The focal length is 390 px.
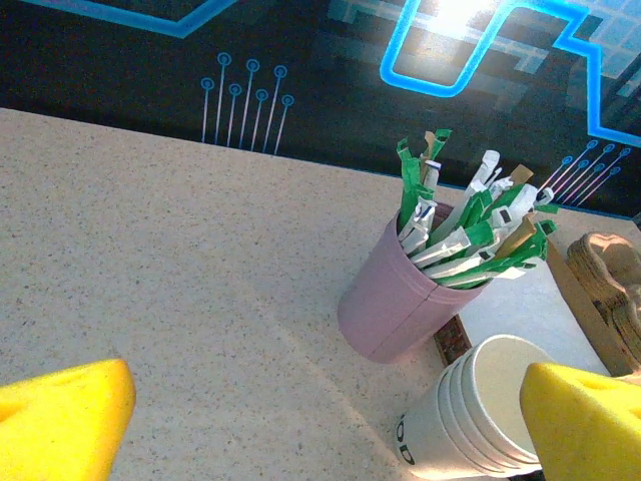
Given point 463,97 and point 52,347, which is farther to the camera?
point 463,97

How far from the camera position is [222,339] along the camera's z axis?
0.40 metres

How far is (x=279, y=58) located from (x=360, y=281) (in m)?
0.31

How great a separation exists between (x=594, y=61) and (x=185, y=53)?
55.9 centimetres

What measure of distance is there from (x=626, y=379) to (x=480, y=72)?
42.6 cm

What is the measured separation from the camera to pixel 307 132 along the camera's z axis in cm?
59.7

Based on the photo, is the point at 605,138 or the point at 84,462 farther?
the point at 605,138

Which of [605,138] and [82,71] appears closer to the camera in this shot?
[82,71]

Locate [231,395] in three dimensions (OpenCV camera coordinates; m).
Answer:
(-0.084, 0.147, 0.367)

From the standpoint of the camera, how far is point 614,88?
1.894 ft

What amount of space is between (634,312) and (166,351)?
565mm

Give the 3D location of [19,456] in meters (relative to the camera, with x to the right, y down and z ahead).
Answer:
(-0.048, 0.034, 0.061)

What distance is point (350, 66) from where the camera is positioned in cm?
52.2

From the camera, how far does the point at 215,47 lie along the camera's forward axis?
0.49m

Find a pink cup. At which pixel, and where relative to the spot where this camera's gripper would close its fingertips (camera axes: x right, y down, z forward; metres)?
(396, 301), offset (0.067, 0.021, 0.257)

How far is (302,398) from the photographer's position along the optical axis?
1.258 ft

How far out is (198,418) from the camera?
0.35m

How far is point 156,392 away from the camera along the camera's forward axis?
0.35 meters
